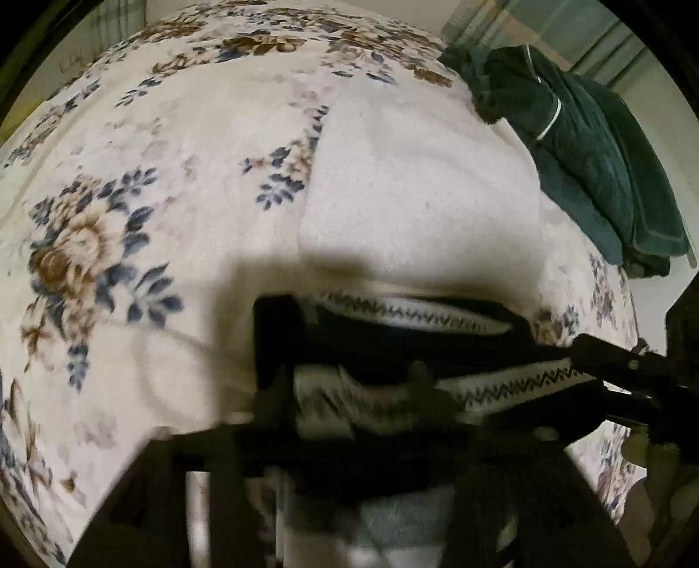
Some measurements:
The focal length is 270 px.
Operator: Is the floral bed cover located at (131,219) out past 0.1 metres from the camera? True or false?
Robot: True
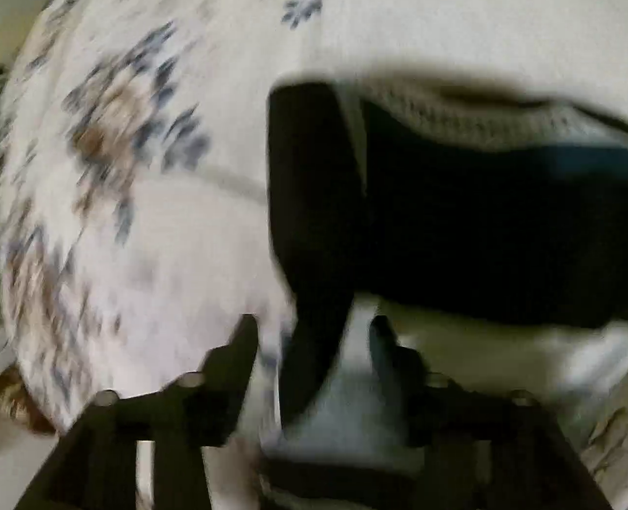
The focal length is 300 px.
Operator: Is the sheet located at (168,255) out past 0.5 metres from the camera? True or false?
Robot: False
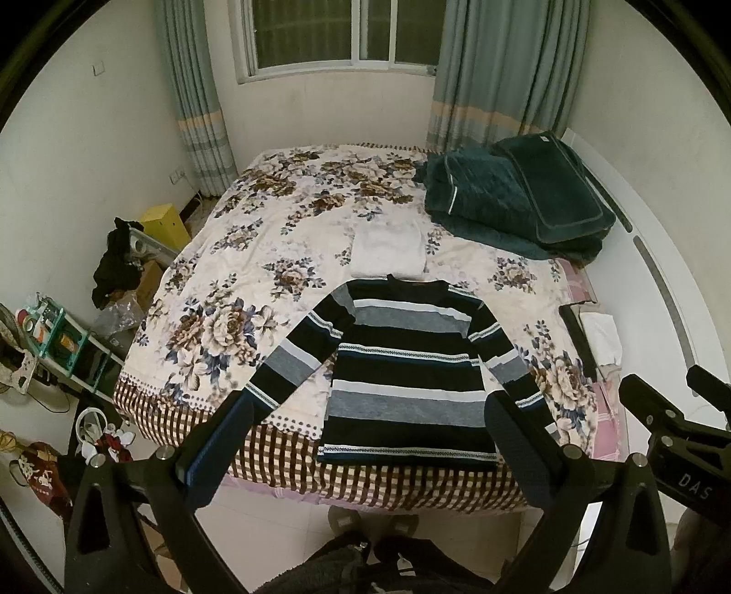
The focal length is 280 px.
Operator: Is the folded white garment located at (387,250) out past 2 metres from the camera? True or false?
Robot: False
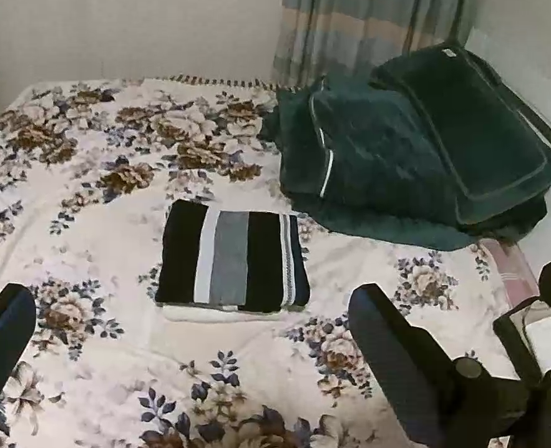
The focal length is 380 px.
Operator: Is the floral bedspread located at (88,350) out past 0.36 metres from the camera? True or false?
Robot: True
